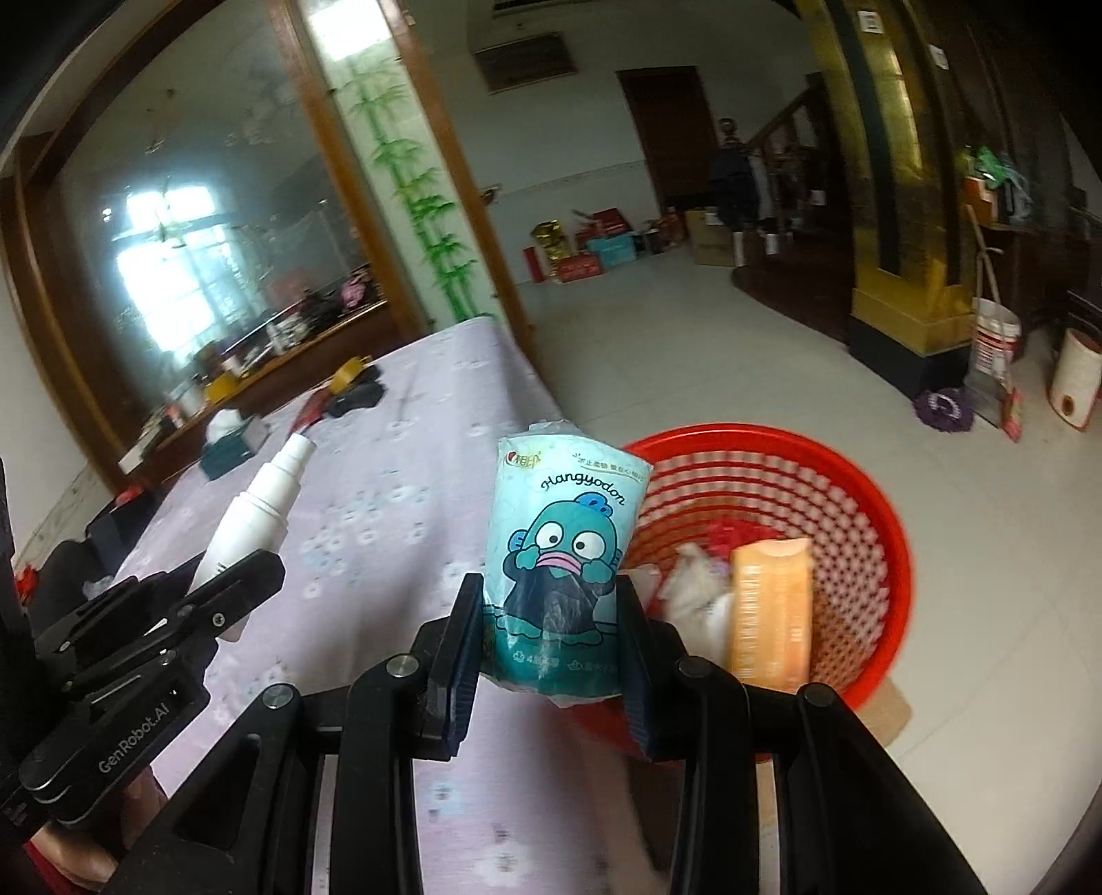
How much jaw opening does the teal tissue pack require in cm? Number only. 3.6
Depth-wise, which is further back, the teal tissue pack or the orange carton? orange carton
